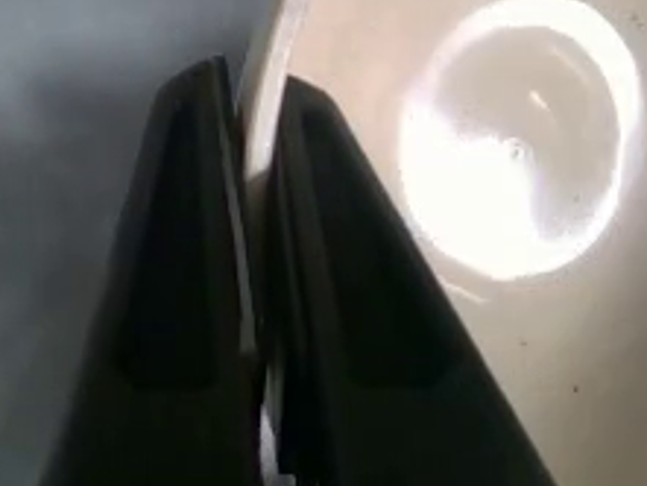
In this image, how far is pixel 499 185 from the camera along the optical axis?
187 mm

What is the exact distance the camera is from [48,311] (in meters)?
0.640

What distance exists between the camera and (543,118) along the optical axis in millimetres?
187

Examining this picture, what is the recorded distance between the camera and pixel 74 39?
2.039 ft

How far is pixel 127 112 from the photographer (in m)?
0.640

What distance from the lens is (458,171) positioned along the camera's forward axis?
18.4cm

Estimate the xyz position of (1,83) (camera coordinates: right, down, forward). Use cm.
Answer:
(-21.5, -10.6, 60.9)

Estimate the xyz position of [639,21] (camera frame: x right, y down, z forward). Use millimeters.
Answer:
(58, -42, 186)

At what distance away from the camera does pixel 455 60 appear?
7.11 inches

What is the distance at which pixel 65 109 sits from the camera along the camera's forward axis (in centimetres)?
62.5

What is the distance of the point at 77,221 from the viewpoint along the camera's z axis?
637mm

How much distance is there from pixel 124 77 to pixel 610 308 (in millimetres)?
498

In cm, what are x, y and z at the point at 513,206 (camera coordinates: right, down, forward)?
(3.5, -0.7, 18.8)
